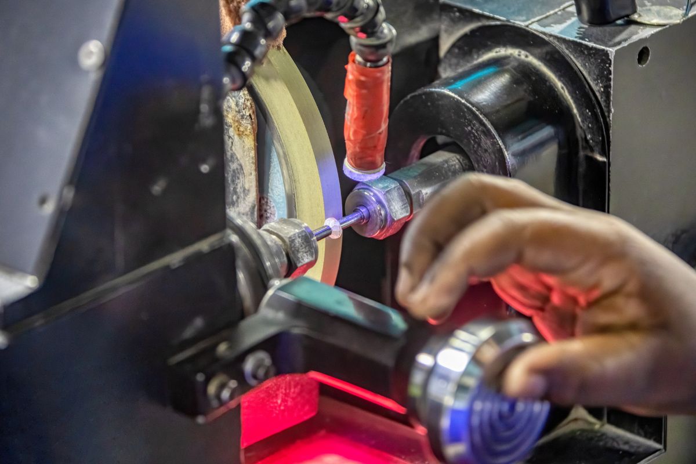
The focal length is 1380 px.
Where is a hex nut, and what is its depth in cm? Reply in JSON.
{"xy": [380, 206], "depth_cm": 64.5}
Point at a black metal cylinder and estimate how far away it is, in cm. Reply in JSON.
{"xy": [507, 114], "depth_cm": 64.9}
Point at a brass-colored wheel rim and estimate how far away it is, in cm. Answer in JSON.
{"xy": [301, 150], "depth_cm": 64.9}
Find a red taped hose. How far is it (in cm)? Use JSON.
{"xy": [365, 119], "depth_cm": 62.9}
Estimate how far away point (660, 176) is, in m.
0.680
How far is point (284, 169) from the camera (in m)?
0.646
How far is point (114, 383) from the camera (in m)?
0.472
